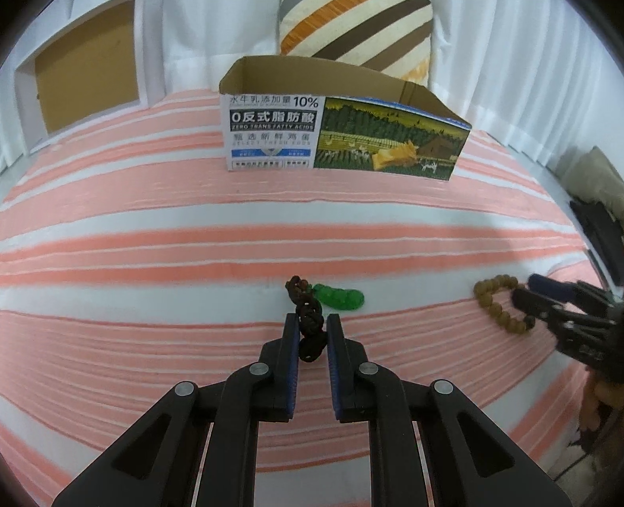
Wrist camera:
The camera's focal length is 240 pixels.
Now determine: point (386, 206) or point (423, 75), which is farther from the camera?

Point (423, 75).

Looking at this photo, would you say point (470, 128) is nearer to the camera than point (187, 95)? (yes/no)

Yes.

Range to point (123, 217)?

6.7 inches.

